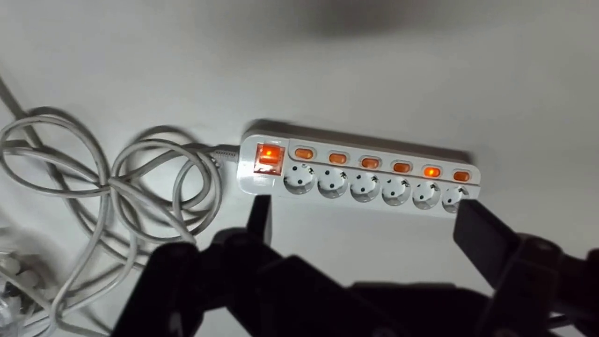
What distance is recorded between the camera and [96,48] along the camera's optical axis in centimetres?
37.5

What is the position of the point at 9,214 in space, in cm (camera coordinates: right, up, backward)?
(-34.9, -5.3, -41.1)

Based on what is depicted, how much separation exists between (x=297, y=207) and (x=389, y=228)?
0.460 ft

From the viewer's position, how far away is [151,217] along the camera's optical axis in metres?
0.44

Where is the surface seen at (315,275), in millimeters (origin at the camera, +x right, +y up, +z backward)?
(4, -28, -91)

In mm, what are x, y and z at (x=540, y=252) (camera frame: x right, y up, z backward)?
(78, -27, -112)

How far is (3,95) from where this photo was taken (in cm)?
37.3

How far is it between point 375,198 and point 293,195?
0.10 metres

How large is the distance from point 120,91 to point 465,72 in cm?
42.4

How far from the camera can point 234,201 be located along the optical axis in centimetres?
44.9

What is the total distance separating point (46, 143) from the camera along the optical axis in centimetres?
39.6

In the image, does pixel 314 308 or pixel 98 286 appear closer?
pixel 314 308

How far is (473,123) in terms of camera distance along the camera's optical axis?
468 mm

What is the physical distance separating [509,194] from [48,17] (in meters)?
0.62

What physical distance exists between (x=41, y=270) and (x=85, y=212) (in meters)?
0.10

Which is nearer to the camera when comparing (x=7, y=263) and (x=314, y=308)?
(x=314, y=308)

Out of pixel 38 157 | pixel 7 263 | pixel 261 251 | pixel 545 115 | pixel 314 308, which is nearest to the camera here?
pixel 314 308

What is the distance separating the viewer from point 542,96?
47.1 centimetres

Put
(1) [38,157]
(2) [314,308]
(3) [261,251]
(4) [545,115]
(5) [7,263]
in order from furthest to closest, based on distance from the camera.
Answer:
(4) [545,115] → (5) [7,263] → (1) [38,157] → (3) [261,251] → (2) [314,308]

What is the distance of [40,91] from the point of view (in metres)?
0.38

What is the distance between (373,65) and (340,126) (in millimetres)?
85

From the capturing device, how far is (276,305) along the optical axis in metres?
0.10

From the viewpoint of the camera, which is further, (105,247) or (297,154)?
(105,247)
